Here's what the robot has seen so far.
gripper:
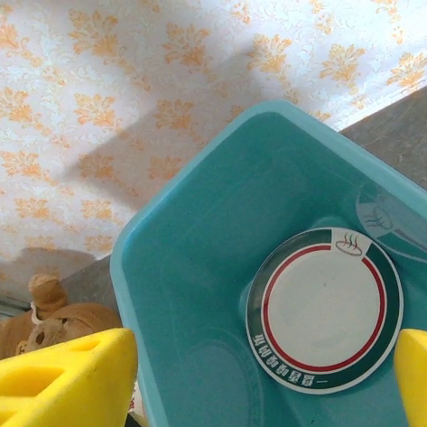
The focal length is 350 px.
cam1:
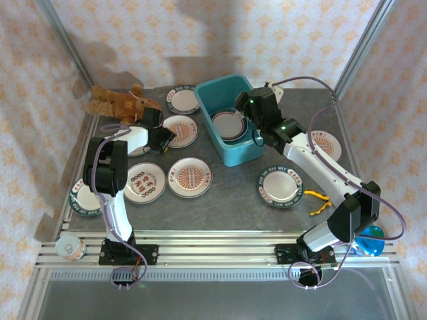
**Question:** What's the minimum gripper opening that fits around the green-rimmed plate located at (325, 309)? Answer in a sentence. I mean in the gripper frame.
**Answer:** For the green-rimmed plate located at (325, 309), the width is 17.7 cm.

